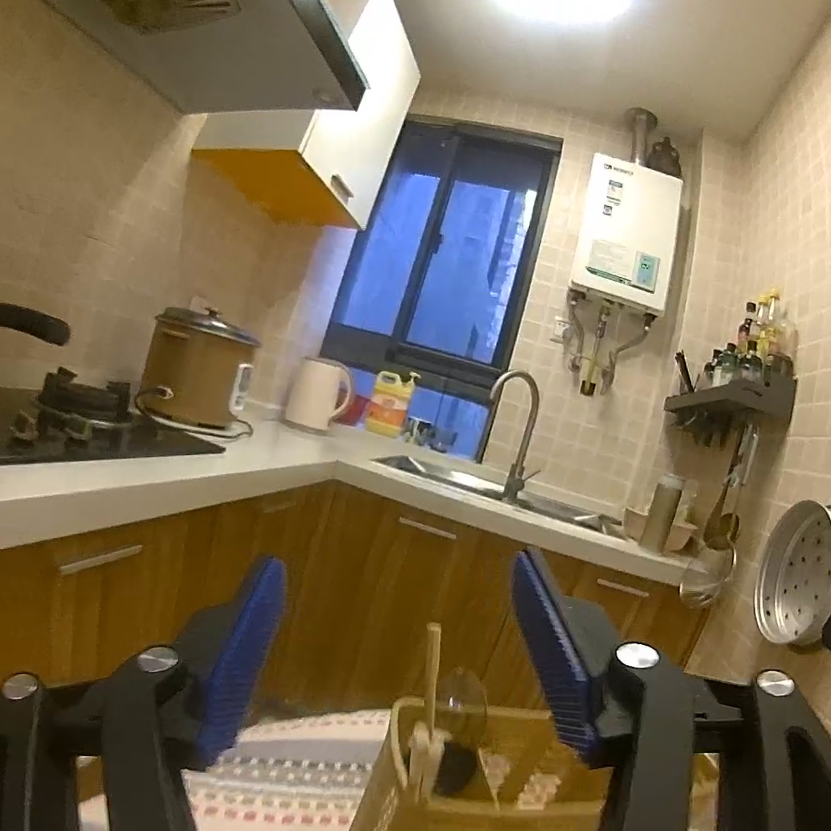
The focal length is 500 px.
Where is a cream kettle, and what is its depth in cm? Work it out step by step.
Location: (312, 404)
Edges: (291, 385), (349, 404)
Span in the image = √((349 - 291)² + (404 - 385)²) = 61 px
Physical span ≈ 19.9 cm
Depth = focal length · physical span / span in the image = 500 · 19.9 / 61 = 163.1 cm
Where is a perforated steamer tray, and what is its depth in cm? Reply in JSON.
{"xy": [813, 557], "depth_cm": 65.7}
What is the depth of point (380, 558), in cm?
118.6
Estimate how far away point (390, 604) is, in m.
1.184
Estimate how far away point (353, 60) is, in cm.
77.5
